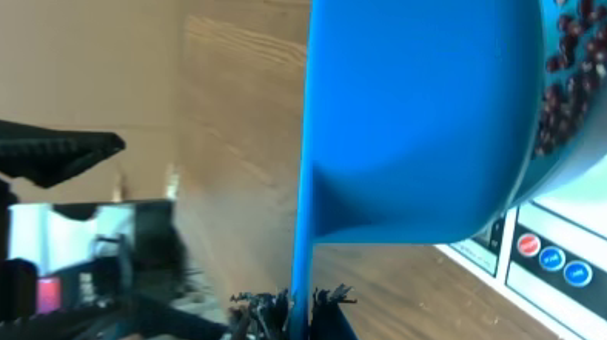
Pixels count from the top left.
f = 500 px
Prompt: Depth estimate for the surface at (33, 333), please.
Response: 24.1 cm

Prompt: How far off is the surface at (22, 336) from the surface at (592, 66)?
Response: 27.8 cm

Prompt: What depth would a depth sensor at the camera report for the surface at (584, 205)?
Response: 22.6 cm

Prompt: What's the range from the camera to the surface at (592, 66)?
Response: 19.6 cm

